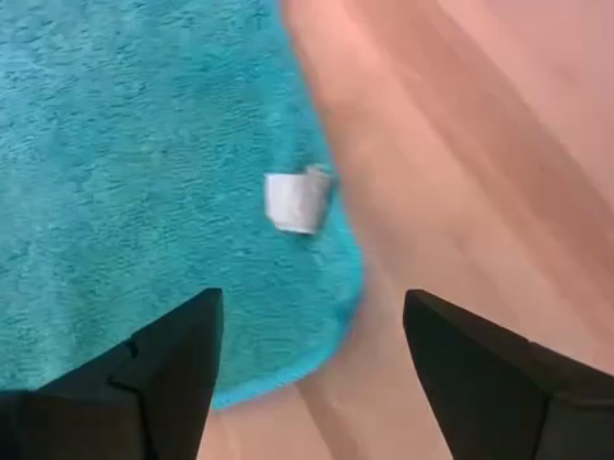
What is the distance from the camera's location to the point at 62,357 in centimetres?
14.4

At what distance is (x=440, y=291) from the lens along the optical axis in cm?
14.6

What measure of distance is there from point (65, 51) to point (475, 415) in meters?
0.206

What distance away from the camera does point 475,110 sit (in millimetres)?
163

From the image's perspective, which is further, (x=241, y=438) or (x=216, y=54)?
(x=216, y=54)

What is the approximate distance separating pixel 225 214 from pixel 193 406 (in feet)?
0.285

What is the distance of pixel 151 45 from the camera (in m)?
0.176

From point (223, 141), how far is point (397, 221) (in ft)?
0.243

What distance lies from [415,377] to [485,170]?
79 millimetres

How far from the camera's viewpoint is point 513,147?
6.24 inches

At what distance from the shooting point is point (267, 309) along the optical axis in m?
0.146

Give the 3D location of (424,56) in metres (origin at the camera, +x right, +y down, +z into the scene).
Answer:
(0.047, -0.070, 0.170)

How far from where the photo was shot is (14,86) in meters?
0.174

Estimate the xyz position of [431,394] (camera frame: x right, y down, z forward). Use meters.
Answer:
(0.027, 0.036, 0.093)

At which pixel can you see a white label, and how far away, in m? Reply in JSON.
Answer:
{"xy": [294, 202], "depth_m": 0.154}

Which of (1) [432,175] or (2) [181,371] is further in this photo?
(1) [432,175]

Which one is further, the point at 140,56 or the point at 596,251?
the point at 140,56

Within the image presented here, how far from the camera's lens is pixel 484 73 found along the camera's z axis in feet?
0.547
